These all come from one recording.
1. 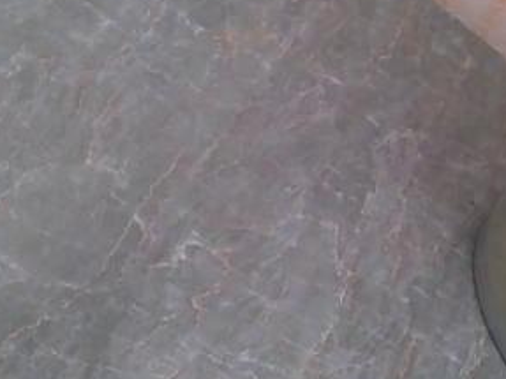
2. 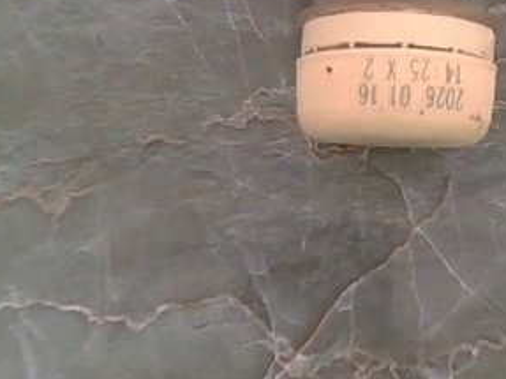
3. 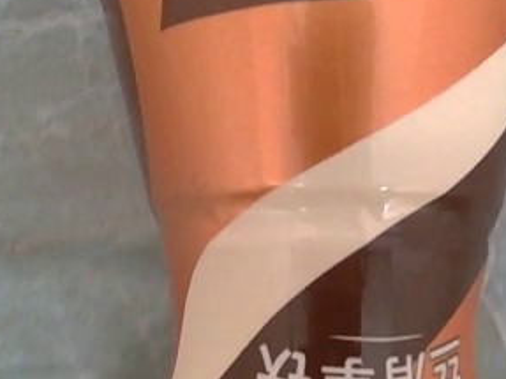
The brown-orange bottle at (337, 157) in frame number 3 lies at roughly 2.5 inches from the camera.
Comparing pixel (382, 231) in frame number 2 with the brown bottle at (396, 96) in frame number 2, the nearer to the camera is the brown bottle at (396, 96) in frame number 2.
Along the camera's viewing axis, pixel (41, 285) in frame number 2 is 5.2 inches out.
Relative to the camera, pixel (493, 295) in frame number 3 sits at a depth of 4.2 inches.
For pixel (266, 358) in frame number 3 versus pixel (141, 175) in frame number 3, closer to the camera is pixel (266, 358) in frame number 3.
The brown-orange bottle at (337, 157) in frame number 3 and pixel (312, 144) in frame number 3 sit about 0.1 inches from each other.
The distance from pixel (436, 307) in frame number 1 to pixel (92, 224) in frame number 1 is 7.9 inches.
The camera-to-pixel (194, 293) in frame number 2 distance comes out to 5.1 inches.
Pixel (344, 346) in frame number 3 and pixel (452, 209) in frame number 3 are 0.7 inches apart.
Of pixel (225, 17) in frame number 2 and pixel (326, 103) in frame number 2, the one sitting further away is pixel (225, 17) in frame number 2.
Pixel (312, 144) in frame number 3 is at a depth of 2.5 inches.
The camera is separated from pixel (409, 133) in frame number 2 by 4.1 inches.
